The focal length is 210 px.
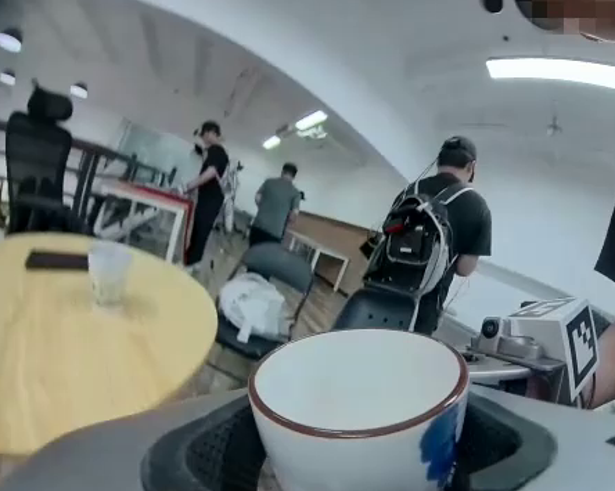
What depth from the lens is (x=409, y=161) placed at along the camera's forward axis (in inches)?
105.67

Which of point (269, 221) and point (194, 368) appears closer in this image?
point (194, 368)

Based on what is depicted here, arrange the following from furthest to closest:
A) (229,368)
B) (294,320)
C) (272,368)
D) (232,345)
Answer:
(229,368) → (294,320) → (232,345) → (272,368)

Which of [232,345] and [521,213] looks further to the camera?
[521,213]

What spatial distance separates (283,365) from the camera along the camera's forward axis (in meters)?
0.086

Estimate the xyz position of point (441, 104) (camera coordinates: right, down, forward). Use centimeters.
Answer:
(168.8, -207.7, 234.2)

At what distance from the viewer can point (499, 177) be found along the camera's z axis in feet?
6.256

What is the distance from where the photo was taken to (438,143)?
273.2 centimetres

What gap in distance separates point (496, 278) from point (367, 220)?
2.399 m

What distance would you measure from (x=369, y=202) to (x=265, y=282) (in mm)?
3194

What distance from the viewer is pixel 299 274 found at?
115.3cm

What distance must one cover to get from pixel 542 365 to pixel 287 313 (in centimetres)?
105.7

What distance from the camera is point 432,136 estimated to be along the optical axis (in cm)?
274.2

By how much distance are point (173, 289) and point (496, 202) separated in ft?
9.705

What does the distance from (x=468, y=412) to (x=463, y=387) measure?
2.2 cm

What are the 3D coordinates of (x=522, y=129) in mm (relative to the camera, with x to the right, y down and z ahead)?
(2401, -1595, 1593)

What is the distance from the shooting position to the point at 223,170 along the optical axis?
2.312 metres

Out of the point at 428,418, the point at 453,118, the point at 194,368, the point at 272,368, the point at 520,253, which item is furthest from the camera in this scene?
the point at 453,118

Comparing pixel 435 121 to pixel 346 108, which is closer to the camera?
pixel 346 108

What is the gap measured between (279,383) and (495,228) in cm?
278.5

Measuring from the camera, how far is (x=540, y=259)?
1.318 m

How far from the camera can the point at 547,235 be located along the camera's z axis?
1310 mm

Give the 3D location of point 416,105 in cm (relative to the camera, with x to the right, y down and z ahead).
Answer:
(138.5, -205.5, 251.0)
